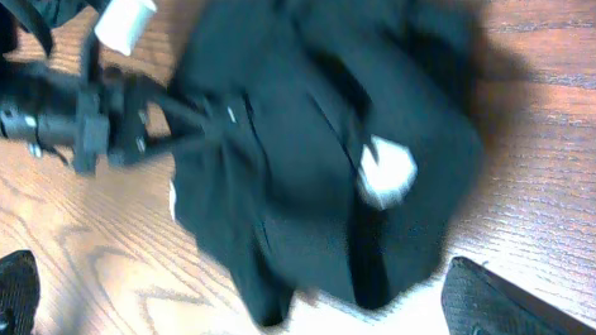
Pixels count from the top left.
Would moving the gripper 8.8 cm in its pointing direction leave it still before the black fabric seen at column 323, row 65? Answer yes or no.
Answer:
Yes
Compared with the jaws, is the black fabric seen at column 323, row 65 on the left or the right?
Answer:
Right
